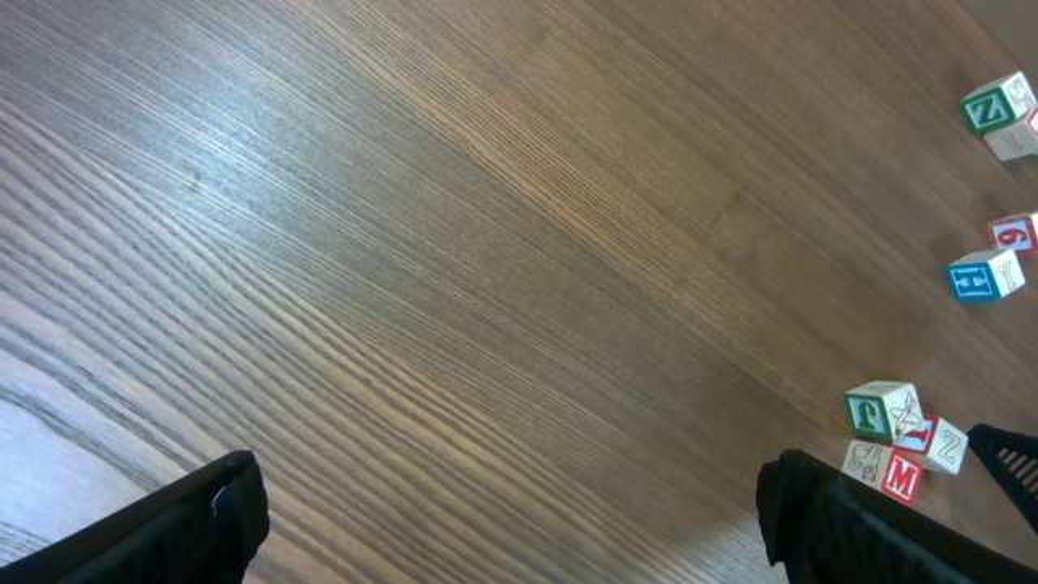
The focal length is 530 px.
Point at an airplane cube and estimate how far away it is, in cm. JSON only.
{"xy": [985, 274], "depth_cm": 38.8}
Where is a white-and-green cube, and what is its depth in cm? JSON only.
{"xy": [999, 103], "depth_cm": 41.1}
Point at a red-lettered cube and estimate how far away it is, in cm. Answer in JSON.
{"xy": [881, 464], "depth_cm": 34.0}
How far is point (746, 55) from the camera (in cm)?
37.3
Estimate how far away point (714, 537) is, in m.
0.330
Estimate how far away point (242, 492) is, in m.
0.089
